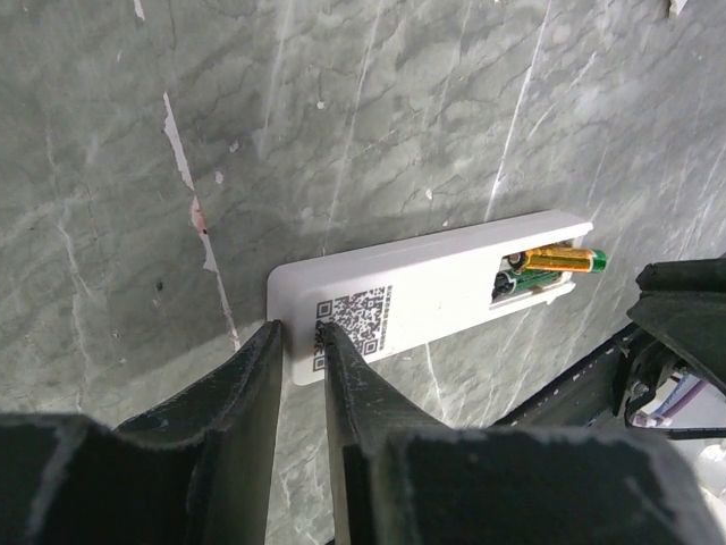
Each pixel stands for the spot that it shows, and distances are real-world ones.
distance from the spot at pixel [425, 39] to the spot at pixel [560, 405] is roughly 27.3 centimeters
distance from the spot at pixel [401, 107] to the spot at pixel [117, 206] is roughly 9.2 centimeters
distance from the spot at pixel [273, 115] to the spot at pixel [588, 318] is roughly 25.1 centimeters
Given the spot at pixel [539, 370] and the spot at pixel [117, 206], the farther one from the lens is the spot at pixel [539, 370].
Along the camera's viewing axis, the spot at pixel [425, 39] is 15.4 centimeters out.
